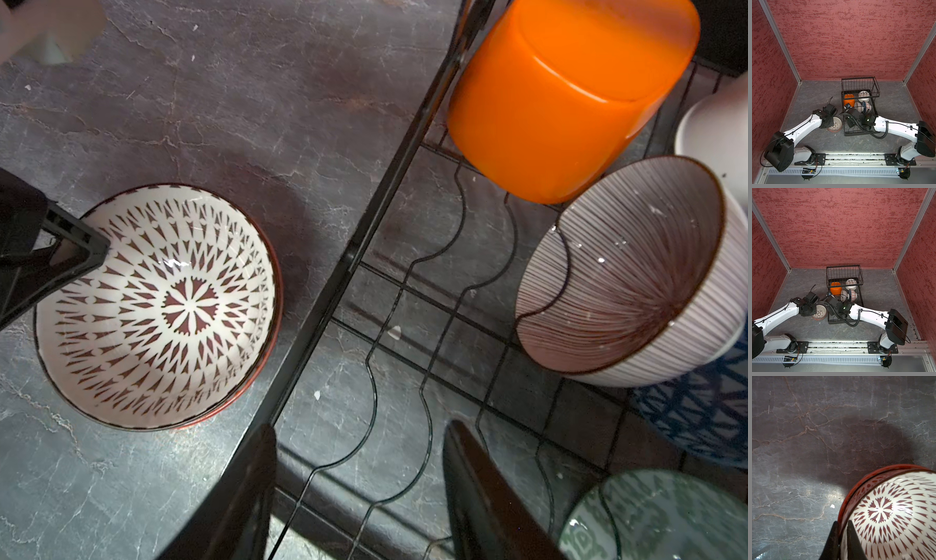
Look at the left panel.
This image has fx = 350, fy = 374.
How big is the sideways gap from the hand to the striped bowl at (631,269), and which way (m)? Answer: 0.158 m to the right
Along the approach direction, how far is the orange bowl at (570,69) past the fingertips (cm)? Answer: 12.0 cm
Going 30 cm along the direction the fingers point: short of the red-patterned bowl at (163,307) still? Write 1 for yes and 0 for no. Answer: 0
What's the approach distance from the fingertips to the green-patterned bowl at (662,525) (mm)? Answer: 41 mm
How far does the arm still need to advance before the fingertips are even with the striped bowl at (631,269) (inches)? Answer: 4.5 in
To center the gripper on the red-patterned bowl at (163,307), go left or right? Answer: left
